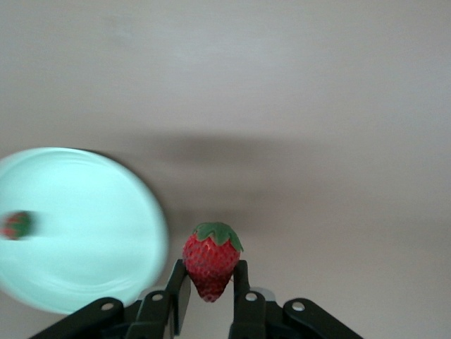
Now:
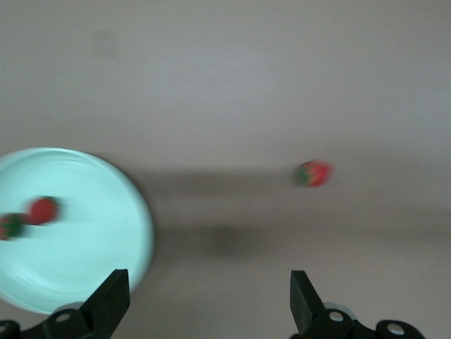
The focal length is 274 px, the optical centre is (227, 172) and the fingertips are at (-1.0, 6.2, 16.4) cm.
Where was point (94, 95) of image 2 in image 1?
[104, 89]
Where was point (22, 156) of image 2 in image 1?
[28, 156]
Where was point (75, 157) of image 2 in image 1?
[82, 156]
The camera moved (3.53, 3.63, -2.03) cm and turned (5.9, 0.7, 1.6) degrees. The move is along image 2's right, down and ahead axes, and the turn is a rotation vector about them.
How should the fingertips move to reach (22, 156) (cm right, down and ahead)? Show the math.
In image 1: (28, 156)
Lens distortion: small
With the camera's turn undone = (28, 156) rotated by (-5.9, -0.7, -1.6) degrees = (23, 190)
Parallax in y = 190 - 156 = 34 px
Pixels from centre = 190 - 172 = 18 px
Depth = (focal length · move down - pixels from centre · move ahead) / parallax = (274 · 3.63 - 18 · (-2.03)) / 34 = (994.62 - (-36.54)) / 34 = 1031.16 / 34 = 30.3 cm
Right of the camera ≈ -23.0 cm
Down from the camera ≈ -1.8 cm
Offset = (right, down, depth) - fingertips = (-23.0, -1.8, 30.3) - (-1.0, 6.2, 16.4) = (-22.0, -8.0, 13.9) cm
Between the fingers? no
